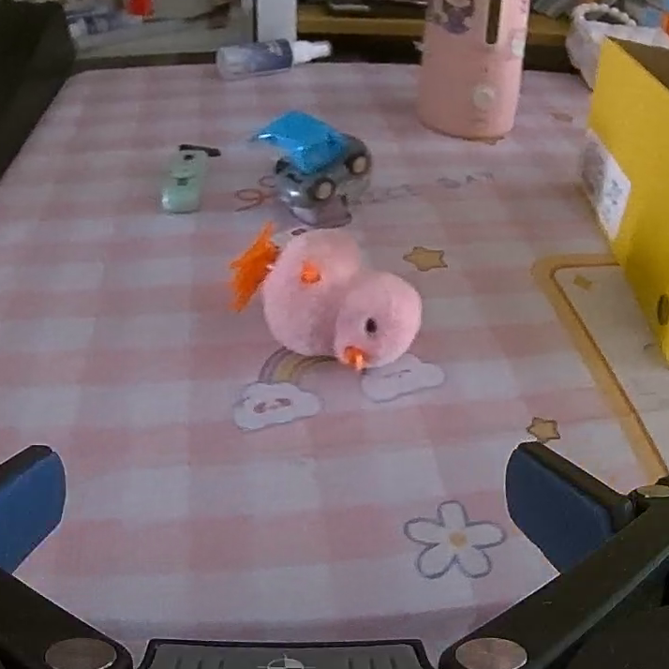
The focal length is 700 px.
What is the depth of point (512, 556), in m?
0.257
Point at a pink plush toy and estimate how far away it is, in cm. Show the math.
Location: (324, 301)
Opposite edges: (255, 241), (399, 356)
Span in pixels = √((399 - 255)² + (356 - 241)²) = 184 px
Real span ≈ 9.1 cm
Distance = focal length · real span / span in pixels = 700 · 9.1 / 184 = 34.6 cm
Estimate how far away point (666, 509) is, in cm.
8.5
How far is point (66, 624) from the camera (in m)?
0.064
